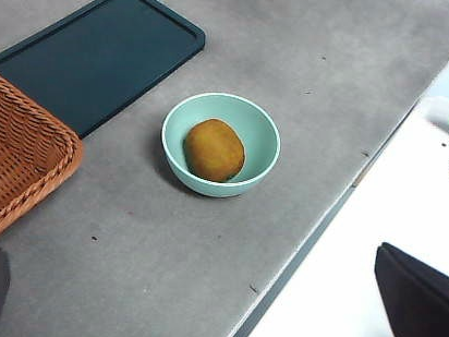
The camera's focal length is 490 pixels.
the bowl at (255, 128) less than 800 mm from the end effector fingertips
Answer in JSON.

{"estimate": true}

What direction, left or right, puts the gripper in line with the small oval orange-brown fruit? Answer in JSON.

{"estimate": "right"}

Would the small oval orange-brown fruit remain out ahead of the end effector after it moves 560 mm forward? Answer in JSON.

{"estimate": false}

